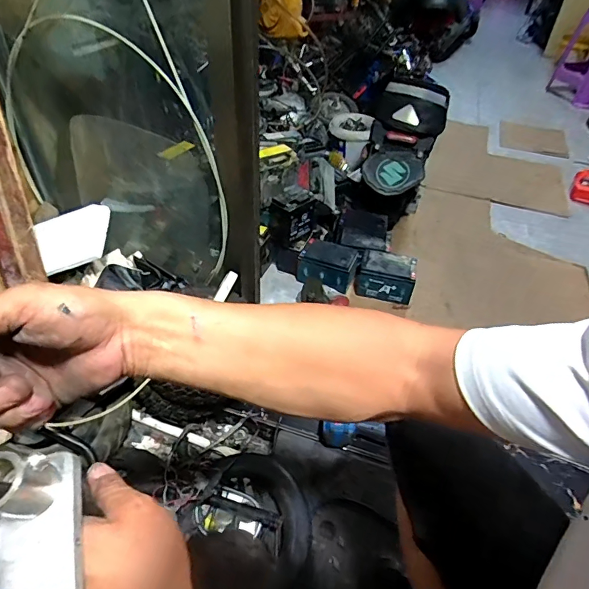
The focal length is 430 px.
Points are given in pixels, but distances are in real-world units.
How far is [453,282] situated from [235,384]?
1.069 m

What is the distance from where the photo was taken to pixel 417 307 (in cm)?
121.4

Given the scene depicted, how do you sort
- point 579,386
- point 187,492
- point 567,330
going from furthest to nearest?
1. point 187,492
2. point 567,330
3. point 579,386

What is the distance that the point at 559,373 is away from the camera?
0.917 ft

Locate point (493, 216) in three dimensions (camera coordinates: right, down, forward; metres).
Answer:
(0.738, -0.289, 1.606)

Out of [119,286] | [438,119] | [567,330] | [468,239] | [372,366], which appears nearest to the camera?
[567,330]

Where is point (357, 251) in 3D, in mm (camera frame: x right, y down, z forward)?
(178, -123, 1226)

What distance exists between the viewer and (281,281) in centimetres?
125.9

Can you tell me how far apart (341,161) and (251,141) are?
99.2 cm

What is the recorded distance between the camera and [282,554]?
30.43 inches

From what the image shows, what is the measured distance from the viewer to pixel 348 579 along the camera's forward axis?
0.778 m

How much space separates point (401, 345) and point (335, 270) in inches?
32.62

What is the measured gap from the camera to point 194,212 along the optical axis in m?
1.120

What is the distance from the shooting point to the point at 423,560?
0.544m

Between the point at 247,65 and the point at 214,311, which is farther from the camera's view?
the point at 247,65

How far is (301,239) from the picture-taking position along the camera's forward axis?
125.3cm

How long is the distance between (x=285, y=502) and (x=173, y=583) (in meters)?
0.588

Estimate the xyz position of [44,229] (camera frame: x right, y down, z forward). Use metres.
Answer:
(-0.575, -0.148, 0.998)

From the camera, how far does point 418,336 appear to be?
1.216ft

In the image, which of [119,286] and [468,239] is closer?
[119,286]

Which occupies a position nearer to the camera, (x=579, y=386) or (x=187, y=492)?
(x=579, y=386)

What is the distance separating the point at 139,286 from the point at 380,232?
727mm

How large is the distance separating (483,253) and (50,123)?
137.6 cm
